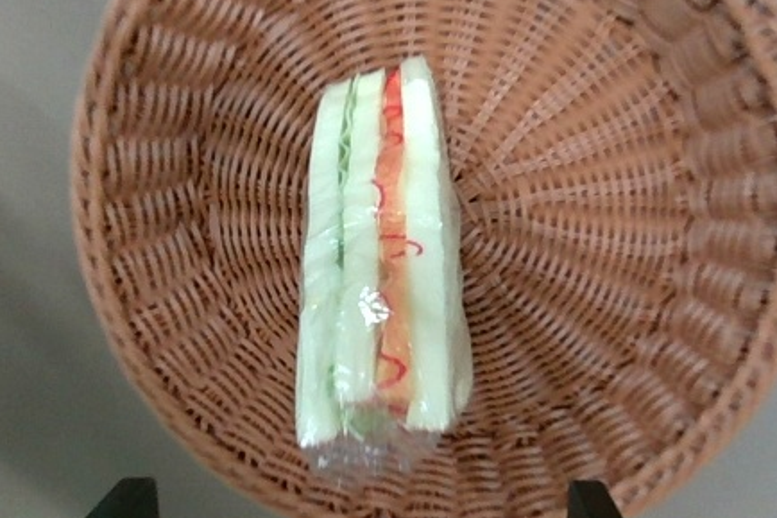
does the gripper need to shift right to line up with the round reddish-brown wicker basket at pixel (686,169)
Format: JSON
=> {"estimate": true}
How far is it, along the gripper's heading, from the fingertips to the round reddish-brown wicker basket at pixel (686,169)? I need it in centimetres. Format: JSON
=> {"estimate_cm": 14.0}
